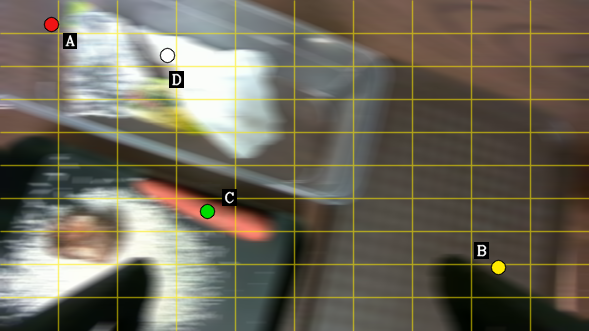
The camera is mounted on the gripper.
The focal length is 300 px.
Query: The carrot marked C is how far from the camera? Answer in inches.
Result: 11.1
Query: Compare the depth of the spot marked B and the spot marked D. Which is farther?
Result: spot marked B
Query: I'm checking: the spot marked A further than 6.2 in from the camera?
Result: yes
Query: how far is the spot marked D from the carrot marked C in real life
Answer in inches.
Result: 6.3
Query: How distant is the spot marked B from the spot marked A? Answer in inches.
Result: 22.1
